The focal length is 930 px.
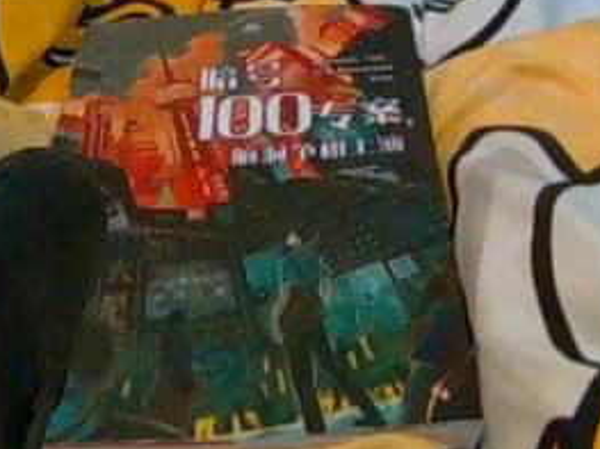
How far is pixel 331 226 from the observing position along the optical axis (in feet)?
1.00

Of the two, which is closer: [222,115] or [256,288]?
[256,288]

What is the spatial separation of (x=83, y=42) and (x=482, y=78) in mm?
164

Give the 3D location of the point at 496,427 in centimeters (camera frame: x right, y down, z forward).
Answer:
(4.9, 5.1, 24.6)

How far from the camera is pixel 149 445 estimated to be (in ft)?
0.84

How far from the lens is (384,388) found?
26.2 cm

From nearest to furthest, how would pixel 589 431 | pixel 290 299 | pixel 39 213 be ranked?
pixel 39 213 < pixel 589 431 < pixel 290 299

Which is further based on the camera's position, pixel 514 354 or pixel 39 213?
pixel 514 354

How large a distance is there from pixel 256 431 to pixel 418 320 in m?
0.06

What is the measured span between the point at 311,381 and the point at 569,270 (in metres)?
0.08

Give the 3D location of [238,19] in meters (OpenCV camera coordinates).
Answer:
(-0.027, -0.085, 0.388)

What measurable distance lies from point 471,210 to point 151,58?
15.2 cm

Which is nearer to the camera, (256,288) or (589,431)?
(589,431)

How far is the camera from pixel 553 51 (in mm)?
357

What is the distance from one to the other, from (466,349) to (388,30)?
0.519 ft

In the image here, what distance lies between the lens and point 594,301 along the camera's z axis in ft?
0.85

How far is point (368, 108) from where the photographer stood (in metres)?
0.34

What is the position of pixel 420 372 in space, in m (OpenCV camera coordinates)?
(0.033, 0.040, 0.264)

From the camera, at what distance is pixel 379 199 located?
12.28 inches

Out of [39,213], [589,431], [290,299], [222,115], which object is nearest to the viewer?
[39,213]

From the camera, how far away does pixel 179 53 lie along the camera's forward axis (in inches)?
14.92

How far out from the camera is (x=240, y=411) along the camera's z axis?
261 mm

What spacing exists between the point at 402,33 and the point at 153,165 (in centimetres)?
11.5
